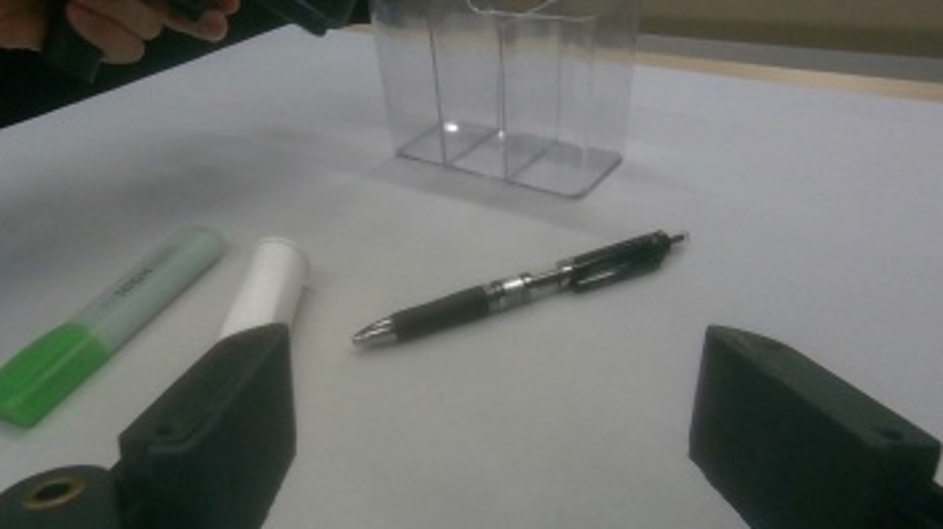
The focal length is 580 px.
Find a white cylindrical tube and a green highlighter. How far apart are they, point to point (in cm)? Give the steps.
White cylindrical tube: at (265, 303), depth ≈ 21.9 cm
Green highlighter: at (60, 359), depth ≈ 21.9 cm
Offset in the image plane ≈ 8.1 cm
Depth offset = 21.9 - 21.9 = 0.0 cm
Distance = √(offset in the image plane² + depth offset²) = √(8.1² + 0.0²) = 8.1 cm
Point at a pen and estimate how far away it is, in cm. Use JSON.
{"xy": [626, 257], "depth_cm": 24.2}
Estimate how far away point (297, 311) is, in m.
0.25
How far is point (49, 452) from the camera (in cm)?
20.1
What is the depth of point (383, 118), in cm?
40.8
